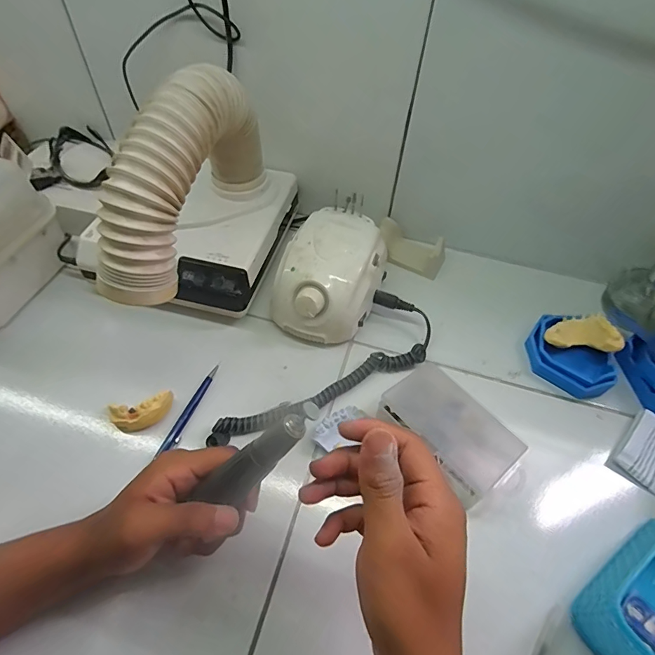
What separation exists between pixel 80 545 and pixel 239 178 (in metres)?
0.373

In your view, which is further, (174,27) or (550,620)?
(174,27)

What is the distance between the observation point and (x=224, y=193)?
482 millimetres

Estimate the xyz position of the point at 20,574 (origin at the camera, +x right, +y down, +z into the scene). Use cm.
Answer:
(-19.5, 15.7, 26.4)

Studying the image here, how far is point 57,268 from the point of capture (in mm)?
503

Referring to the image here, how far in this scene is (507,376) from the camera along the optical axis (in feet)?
1.450

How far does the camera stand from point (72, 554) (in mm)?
267

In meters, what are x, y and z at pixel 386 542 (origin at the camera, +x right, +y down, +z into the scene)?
(0.029, 0.107, 0.207)

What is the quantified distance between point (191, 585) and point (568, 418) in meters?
0.577

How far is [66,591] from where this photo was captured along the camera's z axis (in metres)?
0.280

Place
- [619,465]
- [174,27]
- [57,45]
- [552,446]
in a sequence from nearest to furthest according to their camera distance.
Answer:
[619,465], [174,27], [552,446], [57,45]

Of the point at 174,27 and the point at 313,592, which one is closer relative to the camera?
the point at 313,592

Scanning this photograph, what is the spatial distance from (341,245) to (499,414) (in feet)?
1.462

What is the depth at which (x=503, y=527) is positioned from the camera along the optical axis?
34.5 cm

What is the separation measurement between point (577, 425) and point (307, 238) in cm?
50.3

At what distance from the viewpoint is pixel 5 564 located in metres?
0.268

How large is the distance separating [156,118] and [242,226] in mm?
166

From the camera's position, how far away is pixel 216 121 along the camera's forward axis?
351 millimetres

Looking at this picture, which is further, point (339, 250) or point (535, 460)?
point (535, 460)

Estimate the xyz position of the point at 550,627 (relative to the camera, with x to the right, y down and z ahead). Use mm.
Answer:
(165, 221, 307)

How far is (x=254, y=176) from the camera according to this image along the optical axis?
0.473 metres

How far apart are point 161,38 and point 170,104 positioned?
0.196 meters

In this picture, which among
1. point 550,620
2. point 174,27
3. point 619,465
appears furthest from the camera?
point 174,27
